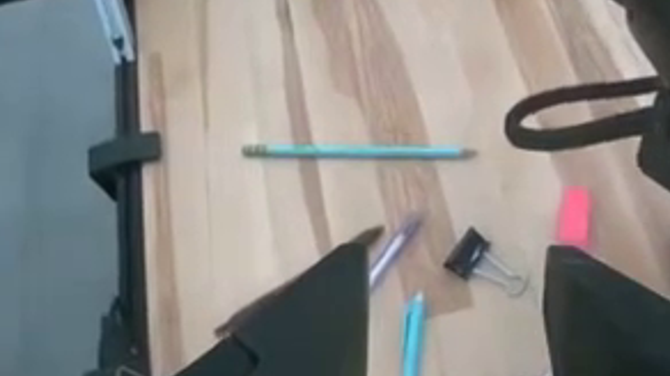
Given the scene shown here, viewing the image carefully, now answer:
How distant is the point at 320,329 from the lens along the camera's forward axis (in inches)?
3.03

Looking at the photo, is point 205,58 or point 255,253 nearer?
point 255,253

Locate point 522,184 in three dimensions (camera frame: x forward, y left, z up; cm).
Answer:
(55.8, -14.3, 0.3)

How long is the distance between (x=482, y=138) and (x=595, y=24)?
14.9 cm

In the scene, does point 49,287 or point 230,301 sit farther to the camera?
point 49,287

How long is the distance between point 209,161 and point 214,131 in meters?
0.028

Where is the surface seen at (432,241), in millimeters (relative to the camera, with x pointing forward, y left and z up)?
(550, -73, -39)

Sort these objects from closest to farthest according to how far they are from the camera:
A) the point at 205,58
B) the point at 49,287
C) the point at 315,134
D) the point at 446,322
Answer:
the point at 446,322
the point at 315,134
the point at 205,58
the point at 49,287

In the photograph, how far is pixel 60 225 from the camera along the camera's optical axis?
5.369 feet

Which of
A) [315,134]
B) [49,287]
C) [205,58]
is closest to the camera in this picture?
[315,134]

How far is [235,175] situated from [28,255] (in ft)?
3.828

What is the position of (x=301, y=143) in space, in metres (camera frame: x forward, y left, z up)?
(0.609, 0.026, 0.037)

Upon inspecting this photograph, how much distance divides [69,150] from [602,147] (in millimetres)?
1418

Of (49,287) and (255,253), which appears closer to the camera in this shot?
(255,253)

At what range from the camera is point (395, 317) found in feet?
1.732

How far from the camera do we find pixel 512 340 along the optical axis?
50.6 cm

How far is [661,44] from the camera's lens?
24.9 cm

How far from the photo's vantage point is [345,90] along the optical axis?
626 millimetres

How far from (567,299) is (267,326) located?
0.039 m

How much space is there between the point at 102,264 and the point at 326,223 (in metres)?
1.119

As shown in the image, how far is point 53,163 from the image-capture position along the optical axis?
1.717 meters

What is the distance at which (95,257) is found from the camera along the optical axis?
1586 mm

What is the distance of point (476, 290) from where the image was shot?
52.6 centimetres
